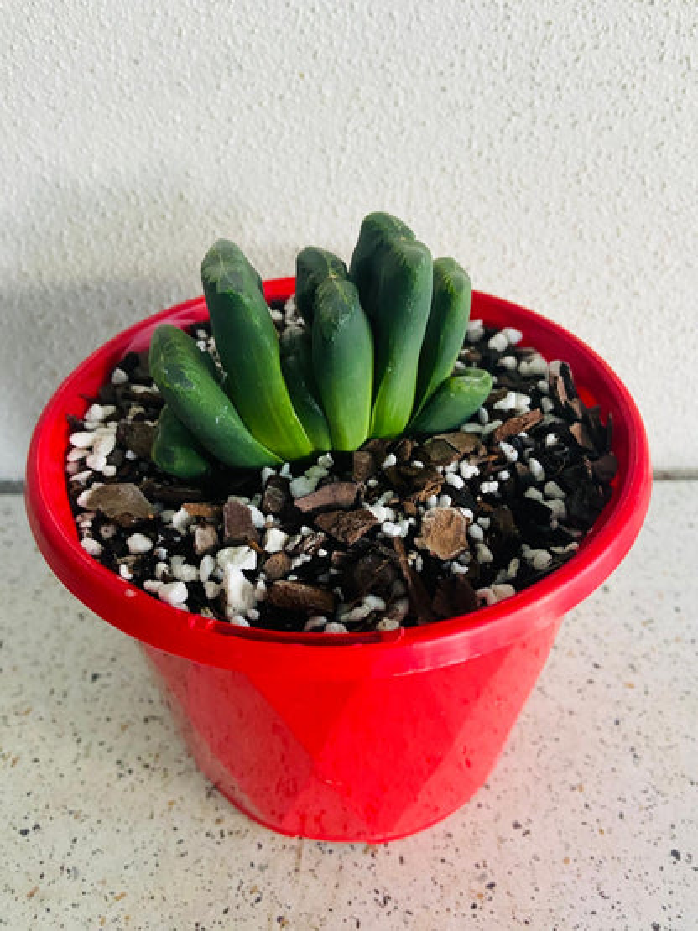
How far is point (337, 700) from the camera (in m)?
0.19
